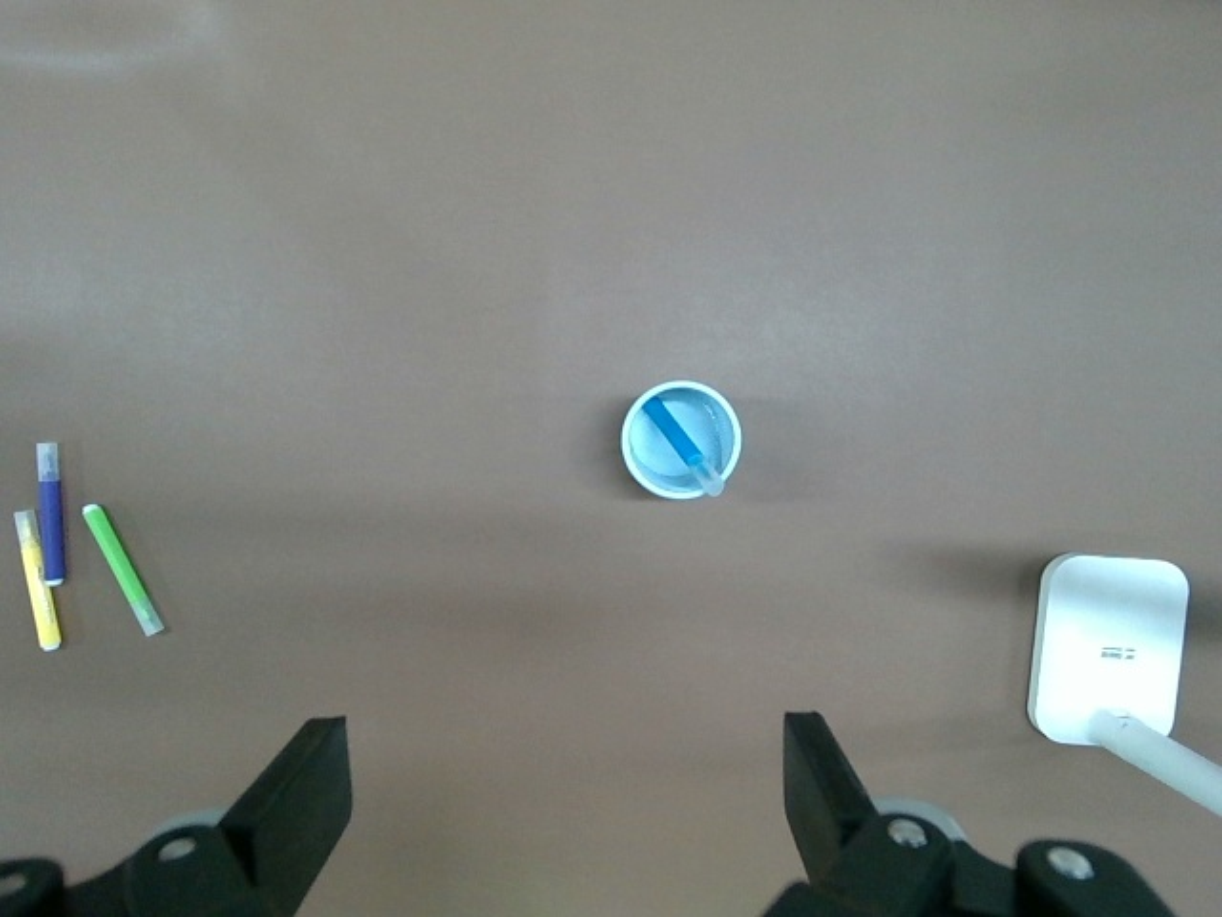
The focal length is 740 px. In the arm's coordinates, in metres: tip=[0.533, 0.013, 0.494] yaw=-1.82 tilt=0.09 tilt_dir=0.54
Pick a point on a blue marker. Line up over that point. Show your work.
Blue marker: pixel (711, 482)
Going straight down, the gripper lands at: (633, 496)
Gap right in the image ≈ 0.062 m
Gap up in the image ≈ 0.020 m
Image right, in the arm's axes = (cos(yaw), sin(yaw)) = (cos(-1.82), sin(-1.82)) = (-0.247, -0.969)
Image up, in the arm's axes = (-sin(yaw), cos(yaw)) = (0.969, -0.247)
Move = gap right × image right + gap up × image up = 0.062 × (-0.247, -0.969) + 0.020 × (0.969, -0.247) = (0.004, -0.065) m
Target = tip + move = (0.533, 0.013) + (0.004, -0.065) = (0.537, -0.052) m
Length of the move = √(0.004² + (-0.065)²) = 0.065 m
Lined up before the move (within 0.02 m)? 0.065 ≥ 0.02, so no
